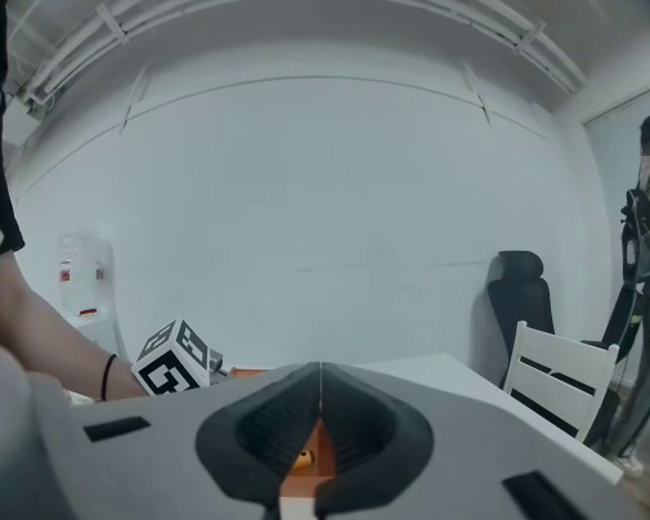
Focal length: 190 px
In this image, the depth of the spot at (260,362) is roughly 31 inches.
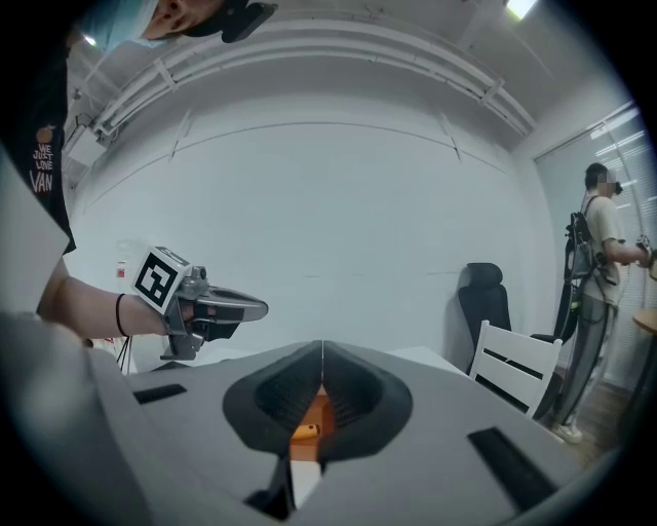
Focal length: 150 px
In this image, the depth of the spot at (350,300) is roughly 32 inches.
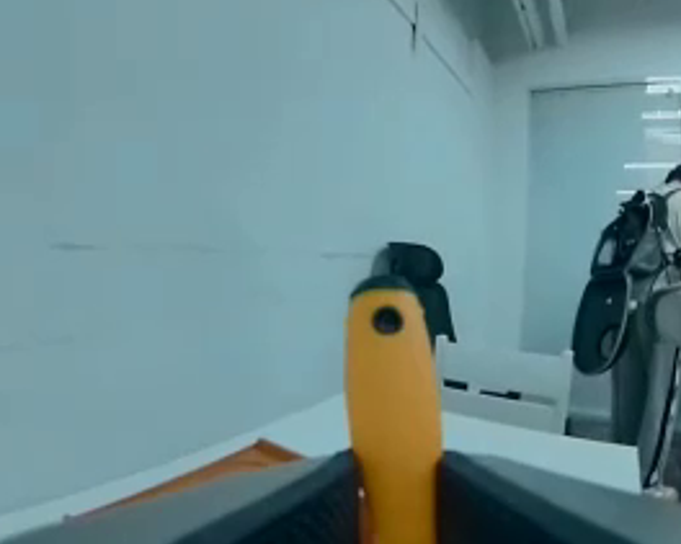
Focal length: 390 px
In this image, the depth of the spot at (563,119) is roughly 91 inches.
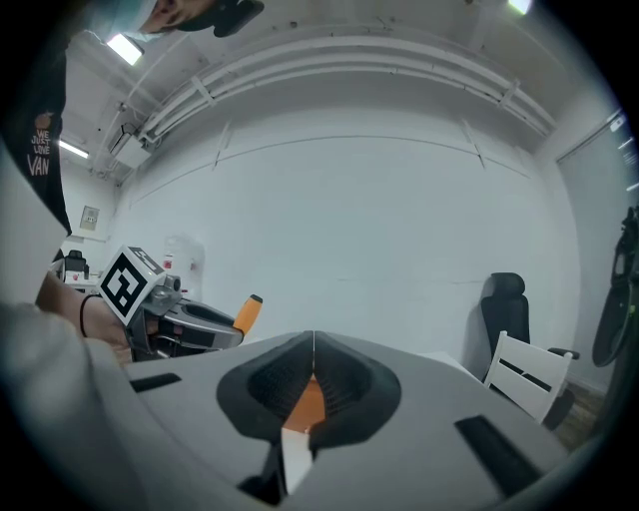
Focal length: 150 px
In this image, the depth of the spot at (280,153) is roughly 42 inches.
